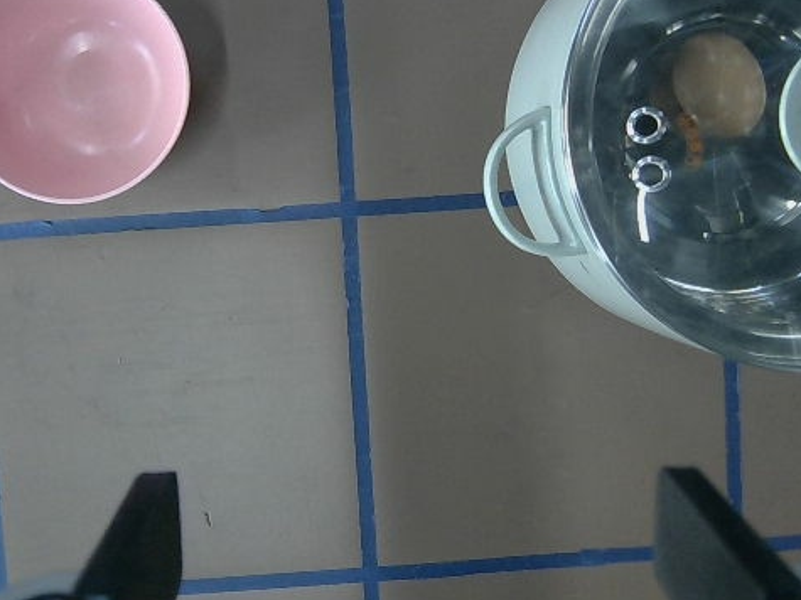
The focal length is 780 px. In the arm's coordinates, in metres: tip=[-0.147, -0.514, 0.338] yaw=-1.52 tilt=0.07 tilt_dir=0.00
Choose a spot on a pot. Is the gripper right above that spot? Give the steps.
Pot: pixel (693, 145)
Where the gripper would land: (370, 277)
Gap right in the image ≈ 0.179 m
Gap up in the image ≈ 0.080 m
Image right, in the arm's axes = (cos(yaw), sin(yaw)) = (cos(-1.52), sin(-1.52)) = (0.051, -0.999)
Image up, in the arm's axes = (-sin(yaw), cos(yaw)) = (0.999, 0.051)
Move = gap right · image right + gap up · image up = 0.179 · (0.051, -0.999) + 0.080 · (0.999, 0.051) = (0.089, -0.175) m
New position = tip + move = (-0.147, -0.514) + (0.089, -0.175) = (-0.058, -0.689) m
Length of the move = √(0.089² + (-0.175)²) = 0.196 m
Lined up (within 0.02 m)? 0.196 ≥ 0.02, so no
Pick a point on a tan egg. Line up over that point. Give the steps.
Tan egg: pixel (720, 88)
Where the gripper would land: (370, 277)
Gap right in the image ≈ 0.185 m
Gap up in the image ≈ 0.110 m
Image right, in the arm's axes = (cos(yaw), sin(yaw)) = (cos(-1.52), sin(-1.52)) = (0.051, -0.999)
Image up, in the arm's axes = (-sin(yaw), cos(yaw)) = (0.999, 0.051)
Move = gap right · image right + gap up · image up = 0.185 · (0.051, -0.999) + 0.110 · (0.999, 0.051) = (0.119, -0.179) m
New position = tip + move = (-0.147, -0.514) + (0.119, -0.179) = (-0.028, -0.693) m
Length of the move = √(0.119² + (-0.179)²) = 0.215 m
Lined up to begin with (within 0.02 m)? 0.215 ≥ 0.02, so no
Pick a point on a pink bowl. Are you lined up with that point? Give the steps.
Pink bowl: pixel (68, 75)
Where the gripper would land: (370, 277)
Gap right in the image ≈ -0.186 m
Gap up in the image ≈ 0.129 m
Image right, in the arm's axes = (cos(yaw), sin(yaw)) = (cos(-1.52), sin(-1.52)) = (0.051, -0.999)
Image up, in the arm's axes = (-sin(yaw), cos(yaw)) = (0.999, 0.051)
Move = gap right · image right + gap up · image up = -0.186 · (0.051, -0.999) + 0.129 · (0.999, 0.051) = (0.119, 0.192) m
New position = tip + move = (-0.147, -0.514) + (0.119, 0.192) = (-0.028, -0.322) m
Length of the move = √(0.119² + 0.192²) = 0.226 m
Lined up (within 0.02 m)? 0.226 ≥ 0.02, so no
